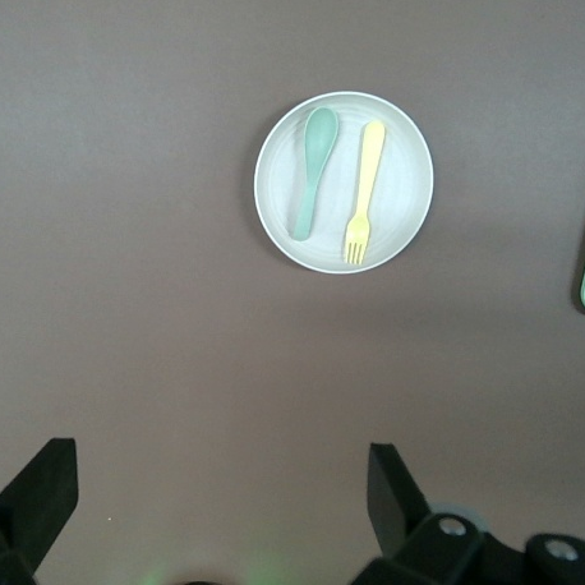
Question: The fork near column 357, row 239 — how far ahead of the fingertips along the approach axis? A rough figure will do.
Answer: ~17 inches.

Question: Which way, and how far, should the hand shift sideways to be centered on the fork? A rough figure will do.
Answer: Right: 5 inches.

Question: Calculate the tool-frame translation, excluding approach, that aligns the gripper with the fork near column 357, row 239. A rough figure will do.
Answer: Right: 5 inches, up: 3 inches.

